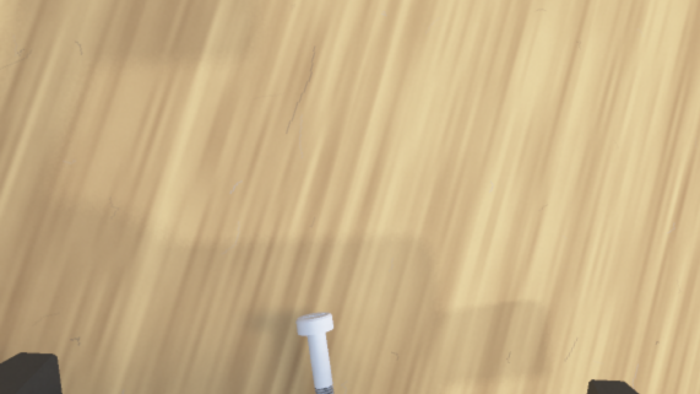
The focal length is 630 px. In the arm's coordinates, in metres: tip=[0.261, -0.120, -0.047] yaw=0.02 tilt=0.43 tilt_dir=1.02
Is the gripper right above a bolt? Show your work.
Bolt: pixel (323, 383)
Where the gripper would land: (315, 376)
Error right in the picture ≈ 0.001 m
Error up in the picture ≈ -0.001 m
Picture right, in the arm's axes = (cos(yaw), sin(yaw)) = (cos(0.02), sin(0.02)) = (1.000, 0.020)
Picture up, in the arm's axes = (-sin(yaw), cos(yaw)) = (-0.020, 1.000)
Move = error right × picture right + error up × picture up = 0.001 × (1.000, 0.020) + (-0.001) × (-0.020, 1.000) = (0.001, -0.001) m
New position = tip + move = (0.261, -0.120) + (0.001, -0.001) = (0.262, -0.121) m
Distance to move = √(0.001² + (-0.001)²) = 0.001 m
Lined up (within 0.02 m)? 0.001 < 0.02, so yes
